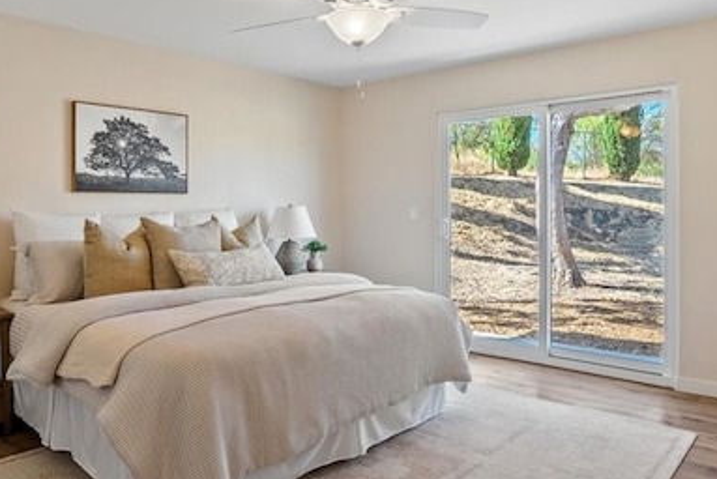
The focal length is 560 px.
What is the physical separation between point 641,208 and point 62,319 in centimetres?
388

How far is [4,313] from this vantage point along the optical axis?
2.80 metres

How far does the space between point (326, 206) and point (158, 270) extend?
2680 mm

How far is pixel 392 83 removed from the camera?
5405 millimetres

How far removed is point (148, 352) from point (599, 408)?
2.85 m

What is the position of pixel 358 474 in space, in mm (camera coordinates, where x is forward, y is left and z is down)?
(2638, 15, 1076)

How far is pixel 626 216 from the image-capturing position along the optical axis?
4385 mm

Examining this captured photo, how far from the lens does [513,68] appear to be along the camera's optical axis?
4.71 metres

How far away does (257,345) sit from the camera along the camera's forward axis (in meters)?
2.27

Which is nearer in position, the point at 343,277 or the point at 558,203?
the point at 343,277

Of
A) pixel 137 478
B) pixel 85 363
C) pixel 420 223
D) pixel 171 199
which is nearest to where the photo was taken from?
pixel 137 478

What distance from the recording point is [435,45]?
4.26 meters

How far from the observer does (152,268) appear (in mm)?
3195

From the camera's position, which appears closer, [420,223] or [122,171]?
[122,171]

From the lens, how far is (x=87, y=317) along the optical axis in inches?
95.3

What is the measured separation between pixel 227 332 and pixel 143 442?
543 millimetres

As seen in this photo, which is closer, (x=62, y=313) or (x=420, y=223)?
(x=62, y=313)

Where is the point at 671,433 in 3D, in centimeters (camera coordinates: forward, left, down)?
(334, -165, 104)

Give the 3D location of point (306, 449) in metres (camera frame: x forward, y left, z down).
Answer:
(2.50, 0.24, 0.93)

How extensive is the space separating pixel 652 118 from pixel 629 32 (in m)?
0.62

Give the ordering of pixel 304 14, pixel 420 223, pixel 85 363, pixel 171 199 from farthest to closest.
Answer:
pixel 420 223
pixel 171 199
pixel 304 14
pixel 85 363

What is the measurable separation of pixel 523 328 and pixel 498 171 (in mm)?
1317

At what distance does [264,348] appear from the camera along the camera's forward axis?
2277 mm
